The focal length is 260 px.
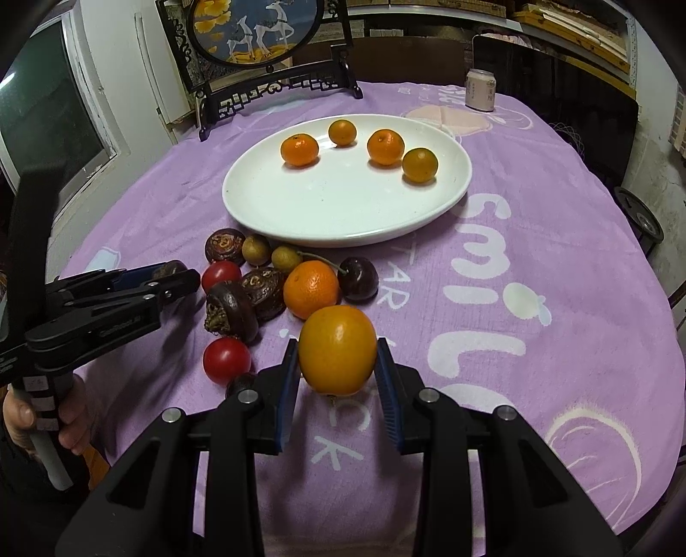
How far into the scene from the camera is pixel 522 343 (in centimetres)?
13.9

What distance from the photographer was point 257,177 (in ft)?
0.932

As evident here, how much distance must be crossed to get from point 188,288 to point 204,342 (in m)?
0.043

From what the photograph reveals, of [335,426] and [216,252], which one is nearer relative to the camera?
[335,426]

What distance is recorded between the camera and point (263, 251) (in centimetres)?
20.4

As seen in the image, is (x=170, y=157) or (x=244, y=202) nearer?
(x=244, y=202)

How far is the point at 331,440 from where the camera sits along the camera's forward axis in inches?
4.99

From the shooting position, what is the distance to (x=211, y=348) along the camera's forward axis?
0.143 metres

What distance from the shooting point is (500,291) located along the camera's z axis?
6.51 inches

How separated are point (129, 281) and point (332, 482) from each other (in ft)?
0.657

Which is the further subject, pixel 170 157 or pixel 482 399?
pixel 170 157

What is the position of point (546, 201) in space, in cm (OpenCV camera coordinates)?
(22.8, -8.6, 21.5)

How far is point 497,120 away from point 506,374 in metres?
0.465

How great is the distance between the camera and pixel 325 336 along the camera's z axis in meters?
0.103

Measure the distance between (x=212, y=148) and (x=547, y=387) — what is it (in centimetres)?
59.5

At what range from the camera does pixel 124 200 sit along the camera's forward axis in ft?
1.231

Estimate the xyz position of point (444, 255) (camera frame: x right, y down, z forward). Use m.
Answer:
(0.082, -0.019, 0.194)

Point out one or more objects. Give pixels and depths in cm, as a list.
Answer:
- yellow-orange fruit (337, 349): 9.9 cm
- dark fruit (240, 381): 12.9 cm
- can (479, 89): 37.1 cm
